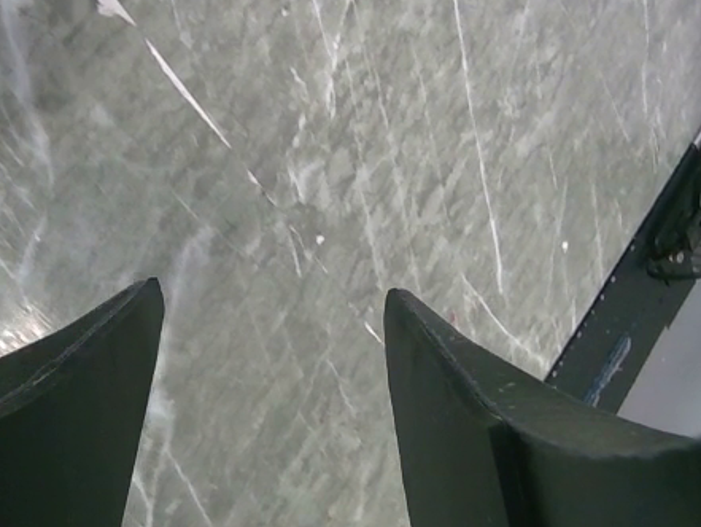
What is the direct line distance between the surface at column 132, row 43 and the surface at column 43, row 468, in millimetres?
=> 221
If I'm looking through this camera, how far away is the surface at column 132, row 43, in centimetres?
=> 25.7
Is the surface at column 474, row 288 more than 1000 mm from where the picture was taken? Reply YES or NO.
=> NO
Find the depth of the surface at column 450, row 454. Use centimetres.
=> 9.0
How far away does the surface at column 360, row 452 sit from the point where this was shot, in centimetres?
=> 39.9
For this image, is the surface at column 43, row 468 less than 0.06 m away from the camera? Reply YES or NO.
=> NO
